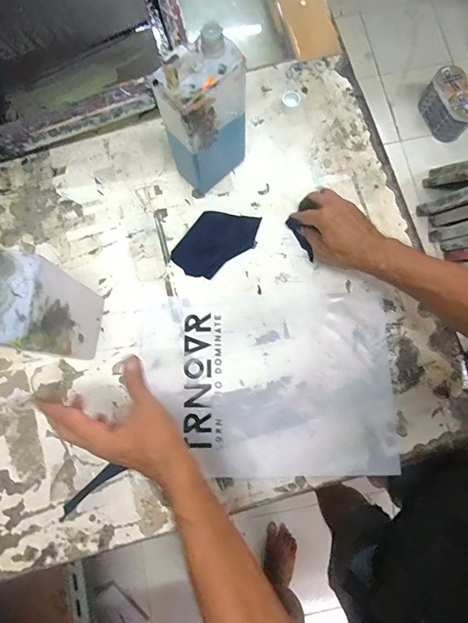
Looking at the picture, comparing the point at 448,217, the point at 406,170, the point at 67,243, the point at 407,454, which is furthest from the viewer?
the point at 406,170

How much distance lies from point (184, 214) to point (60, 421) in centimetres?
34.0

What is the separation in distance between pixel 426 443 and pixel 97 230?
0.555 meters

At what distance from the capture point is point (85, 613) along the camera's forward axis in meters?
0.800

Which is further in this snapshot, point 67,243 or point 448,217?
point 448,217

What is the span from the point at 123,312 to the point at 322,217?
0.306 metres

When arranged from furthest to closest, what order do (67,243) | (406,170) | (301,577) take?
(406,170) → (301,577) → (67,243)

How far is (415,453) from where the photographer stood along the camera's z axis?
511 mm

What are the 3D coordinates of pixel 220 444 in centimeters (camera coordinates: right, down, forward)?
(-1.8, 17.9, 51.9)

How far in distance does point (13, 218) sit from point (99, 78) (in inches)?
9.82

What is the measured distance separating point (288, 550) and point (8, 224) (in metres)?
1.155

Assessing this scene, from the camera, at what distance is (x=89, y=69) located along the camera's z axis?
59.8cm

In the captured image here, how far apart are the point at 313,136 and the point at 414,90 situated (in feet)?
4.010

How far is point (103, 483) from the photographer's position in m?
0.517

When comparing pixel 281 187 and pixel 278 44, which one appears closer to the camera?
pixel 281 187

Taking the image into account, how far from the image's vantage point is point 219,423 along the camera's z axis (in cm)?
52.5

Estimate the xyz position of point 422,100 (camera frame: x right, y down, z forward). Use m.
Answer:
(0.682, -0.764, 1.400)

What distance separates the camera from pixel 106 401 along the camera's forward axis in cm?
53.0

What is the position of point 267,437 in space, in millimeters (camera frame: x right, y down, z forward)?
(45, 170, 522)

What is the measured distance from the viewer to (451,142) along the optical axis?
1386 millimetres

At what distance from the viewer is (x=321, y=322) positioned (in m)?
0.551

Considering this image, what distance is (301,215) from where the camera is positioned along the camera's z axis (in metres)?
0.542
